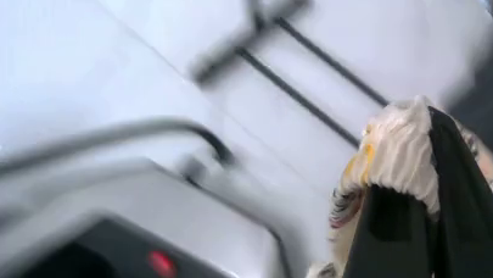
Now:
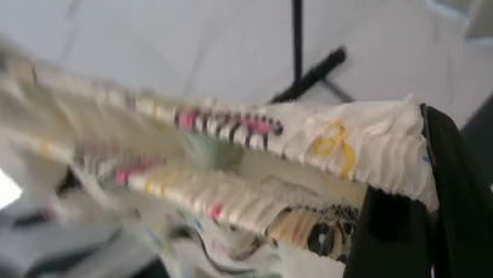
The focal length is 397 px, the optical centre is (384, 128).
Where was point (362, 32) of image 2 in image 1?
out of view
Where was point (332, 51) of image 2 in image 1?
out of view
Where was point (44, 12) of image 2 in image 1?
out of view
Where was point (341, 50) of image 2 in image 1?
out of view
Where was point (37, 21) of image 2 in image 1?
out of view
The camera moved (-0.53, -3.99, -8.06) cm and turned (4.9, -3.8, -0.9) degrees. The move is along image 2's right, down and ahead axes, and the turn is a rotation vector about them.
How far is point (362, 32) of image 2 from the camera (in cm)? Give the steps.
In image 1: out of view, so can't triangulate
Estimated depth ≈ 134.6 cm
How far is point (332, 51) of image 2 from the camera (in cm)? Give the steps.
In image 1: out of view, so can't triangulate
Estimated depth ≈ 124.1 cm
